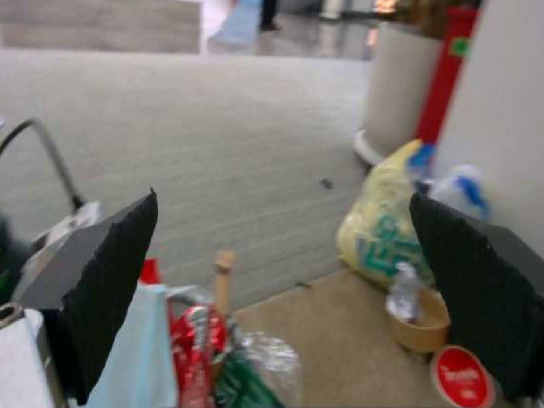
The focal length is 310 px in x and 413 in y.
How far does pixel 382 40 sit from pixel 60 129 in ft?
4.462

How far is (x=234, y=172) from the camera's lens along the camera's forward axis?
1.276m

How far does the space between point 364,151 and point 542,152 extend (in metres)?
0.718

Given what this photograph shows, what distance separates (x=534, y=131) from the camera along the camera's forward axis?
757 mm

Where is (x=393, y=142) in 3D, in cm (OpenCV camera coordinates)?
(50.3, -19.3, 130.8)

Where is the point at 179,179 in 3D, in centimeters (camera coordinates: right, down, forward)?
(-34.9, -7.0, 116.4)

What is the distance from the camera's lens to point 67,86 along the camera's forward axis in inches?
62.45

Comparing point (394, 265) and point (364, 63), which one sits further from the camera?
point (364, 63)

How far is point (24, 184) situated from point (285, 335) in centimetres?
91.7

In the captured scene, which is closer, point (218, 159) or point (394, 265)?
point (394, 265)

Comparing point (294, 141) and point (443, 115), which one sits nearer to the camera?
point (443, 115)

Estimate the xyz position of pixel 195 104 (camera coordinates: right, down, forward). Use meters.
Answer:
(-0.436, -0.425, 1.746)

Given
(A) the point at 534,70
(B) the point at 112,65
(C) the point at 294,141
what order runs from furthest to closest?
(B) the point at 112,65 > (C) the point at 294,141 > (A) the point at 534,70

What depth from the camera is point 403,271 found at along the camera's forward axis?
81.1cm

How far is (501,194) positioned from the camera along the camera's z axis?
824mm

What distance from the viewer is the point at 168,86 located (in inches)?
74.00

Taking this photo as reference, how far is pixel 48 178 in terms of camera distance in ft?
3.324

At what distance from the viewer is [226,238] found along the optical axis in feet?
3.181

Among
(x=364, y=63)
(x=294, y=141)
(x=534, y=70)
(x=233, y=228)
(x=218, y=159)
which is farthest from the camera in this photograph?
(x=364, y=63)

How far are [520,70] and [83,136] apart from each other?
1.479 m

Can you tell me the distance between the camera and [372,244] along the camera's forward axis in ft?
2.865

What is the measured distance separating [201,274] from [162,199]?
31.5 cm

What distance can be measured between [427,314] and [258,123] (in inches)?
45.92
